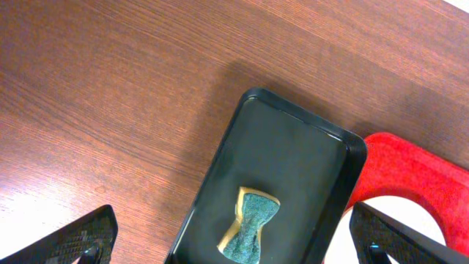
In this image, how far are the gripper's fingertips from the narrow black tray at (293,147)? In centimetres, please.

26.4 cm.

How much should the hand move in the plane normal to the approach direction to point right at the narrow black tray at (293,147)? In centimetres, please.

Right by 8.4 cm / down by 9.9 cm.

